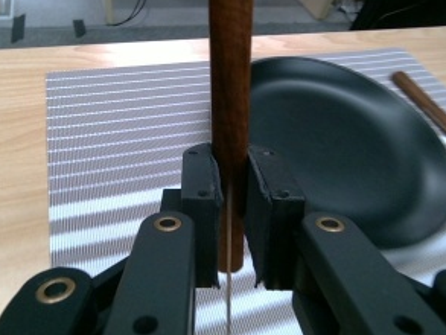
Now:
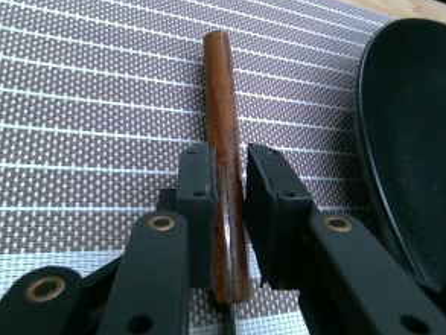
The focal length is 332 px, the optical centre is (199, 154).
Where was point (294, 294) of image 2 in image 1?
hidden
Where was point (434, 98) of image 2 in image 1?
[283, 98]
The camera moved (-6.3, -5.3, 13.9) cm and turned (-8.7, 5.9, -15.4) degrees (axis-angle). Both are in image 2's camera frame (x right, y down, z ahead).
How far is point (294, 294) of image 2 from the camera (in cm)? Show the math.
Match in image 1: hidden, so can't triangulate
Depth ≈ 10.6 cm
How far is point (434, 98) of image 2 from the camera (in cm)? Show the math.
Match in image 1: (283, 98)
Lens distortion: small
Corrected for the turn = (283, 98) rotated by (8.7, -5.9, 15.4) degrees = (269, 67)
Disparity in x = 269 - 434 = -165 px
Pixels from centre = 269 - 199 = 70 px
Depth = (focal length × move right - pixels from centre × move ahead) / disparity = (332 × (-6.3) - 70 × 13.9) / (-165) = (-2091.6 - 973) / (-165) = -3064.6 / (-165) = 18.6 cm
